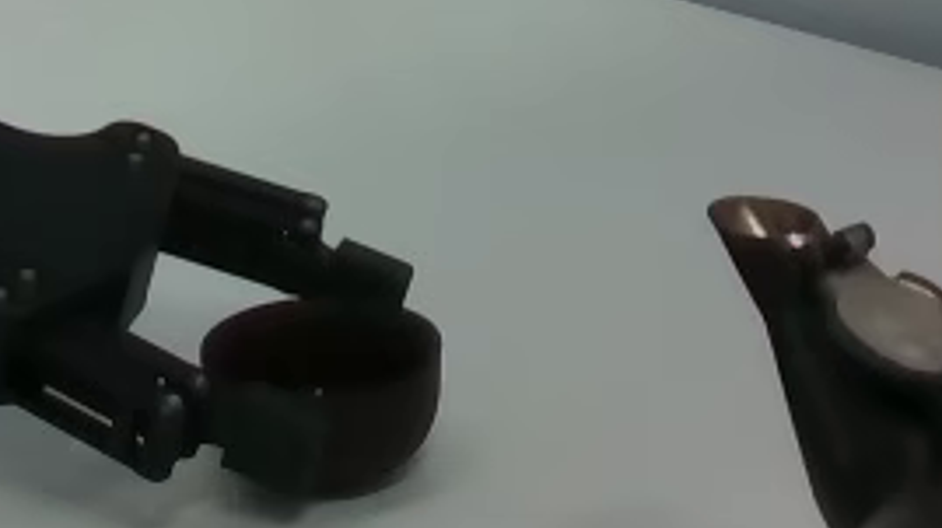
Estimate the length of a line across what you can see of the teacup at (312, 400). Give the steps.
Real span ≈ 4.8 cm
Edge pixels: (215, 400), (439, 400)
Apparent span = 439 − 215 = 224 px
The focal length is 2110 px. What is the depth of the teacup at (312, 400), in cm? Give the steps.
Distance = focal length × real span ÷ apparent span = 2110 × 4.8 ÷ 224 = 45.2 cm
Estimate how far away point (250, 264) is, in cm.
46.7
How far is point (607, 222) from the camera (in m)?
0.585
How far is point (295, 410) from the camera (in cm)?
42.0
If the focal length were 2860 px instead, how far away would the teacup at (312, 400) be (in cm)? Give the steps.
Distance = focal length × real span ÷ apparent span = 2860 × 4.8 ÷ 224 = 61.3 cm
